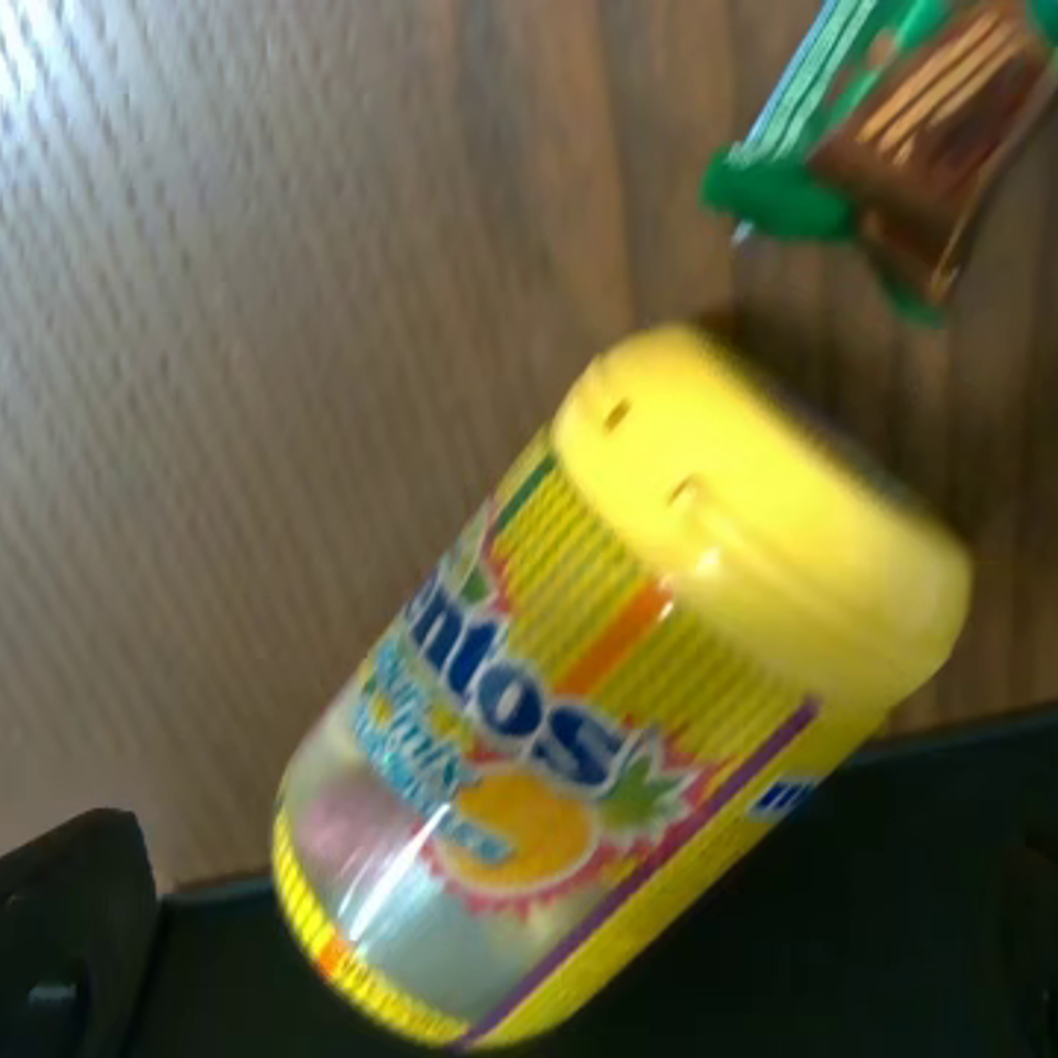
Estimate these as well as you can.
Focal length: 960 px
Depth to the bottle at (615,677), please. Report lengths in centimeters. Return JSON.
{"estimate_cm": 10.4}

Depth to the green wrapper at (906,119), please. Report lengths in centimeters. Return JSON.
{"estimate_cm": 11.3}

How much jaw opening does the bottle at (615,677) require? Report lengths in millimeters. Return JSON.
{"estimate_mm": 52}

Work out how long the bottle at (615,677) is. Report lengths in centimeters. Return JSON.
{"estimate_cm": 9.4}

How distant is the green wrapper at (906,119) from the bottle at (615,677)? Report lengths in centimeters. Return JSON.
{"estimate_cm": 7.4}

